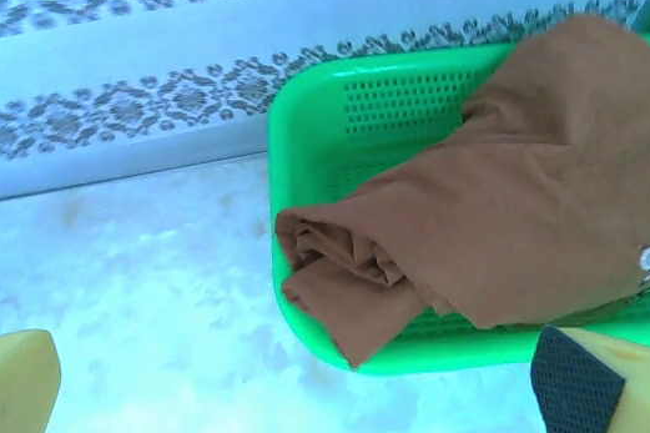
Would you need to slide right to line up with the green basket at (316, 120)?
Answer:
yes
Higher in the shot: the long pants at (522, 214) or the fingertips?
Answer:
the long pants at (522, 214)
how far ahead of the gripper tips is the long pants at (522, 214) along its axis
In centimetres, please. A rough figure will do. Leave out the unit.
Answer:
17
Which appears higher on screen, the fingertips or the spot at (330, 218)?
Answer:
the spot at (330, 218)
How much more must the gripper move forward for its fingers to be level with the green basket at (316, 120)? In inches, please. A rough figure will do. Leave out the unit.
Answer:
14
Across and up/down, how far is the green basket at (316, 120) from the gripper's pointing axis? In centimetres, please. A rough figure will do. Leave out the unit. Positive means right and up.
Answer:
[2, -8]
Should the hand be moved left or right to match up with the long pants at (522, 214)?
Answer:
right
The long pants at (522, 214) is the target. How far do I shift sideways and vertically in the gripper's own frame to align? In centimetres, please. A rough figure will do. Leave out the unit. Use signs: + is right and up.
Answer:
[13, -7]
